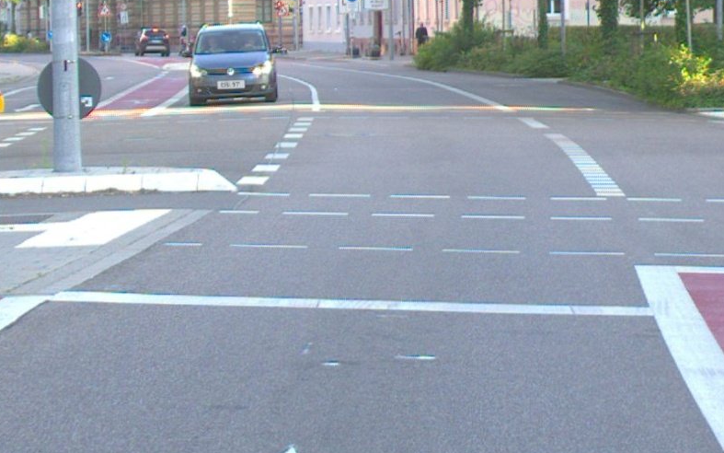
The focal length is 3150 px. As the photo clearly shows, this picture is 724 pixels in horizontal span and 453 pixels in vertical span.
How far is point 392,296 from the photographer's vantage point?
1752cm

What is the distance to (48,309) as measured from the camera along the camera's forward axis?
53.7 feet

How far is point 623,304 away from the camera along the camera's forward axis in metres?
17.4

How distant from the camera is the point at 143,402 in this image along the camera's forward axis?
1254cm

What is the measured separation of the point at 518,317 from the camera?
16.5 meters
